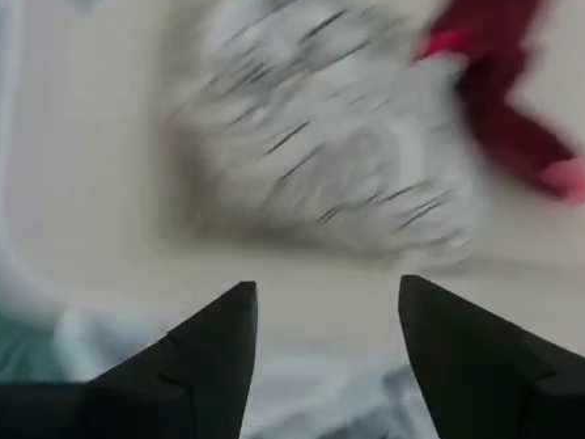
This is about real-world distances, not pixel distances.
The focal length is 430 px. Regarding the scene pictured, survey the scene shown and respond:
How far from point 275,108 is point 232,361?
0.146 metres

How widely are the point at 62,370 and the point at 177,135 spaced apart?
0.584 ft

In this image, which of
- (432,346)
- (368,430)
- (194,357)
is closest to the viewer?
(194,357)

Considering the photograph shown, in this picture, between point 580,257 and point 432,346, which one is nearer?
point 432,346

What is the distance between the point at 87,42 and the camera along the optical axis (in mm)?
155

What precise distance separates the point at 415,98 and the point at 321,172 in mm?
67

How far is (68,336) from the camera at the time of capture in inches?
8.88

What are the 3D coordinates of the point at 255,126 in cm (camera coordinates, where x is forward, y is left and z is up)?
(20.8, 1.8, 4.5)

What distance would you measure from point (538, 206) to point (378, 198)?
7.86 inches

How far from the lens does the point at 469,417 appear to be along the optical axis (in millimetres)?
74

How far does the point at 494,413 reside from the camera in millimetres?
67

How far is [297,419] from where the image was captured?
279 millimetres

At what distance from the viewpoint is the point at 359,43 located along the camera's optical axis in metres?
0.225

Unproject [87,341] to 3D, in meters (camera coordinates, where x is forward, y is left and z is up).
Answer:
(0.224, 0.110, -0.065)

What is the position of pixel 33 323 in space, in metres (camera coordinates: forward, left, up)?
(0.280, 0.175, -0.070)

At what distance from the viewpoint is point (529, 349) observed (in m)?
0.068

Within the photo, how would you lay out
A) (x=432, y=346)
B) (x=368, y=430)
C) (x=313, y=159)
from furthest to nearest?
(x=368, y=430) → (x=313, y=159) → (x=432, y=346)

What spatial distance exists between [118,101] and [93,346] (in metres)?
0.129

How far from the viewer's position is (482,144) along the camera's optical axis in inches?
12.12

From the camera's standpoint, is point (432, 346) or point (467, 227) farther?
point (467, 227)

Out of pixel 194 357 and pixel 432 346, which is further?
pixel 432 346

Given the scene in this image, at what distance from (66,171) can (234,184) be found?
0.320 feet

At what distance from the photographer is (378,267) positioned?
227mm
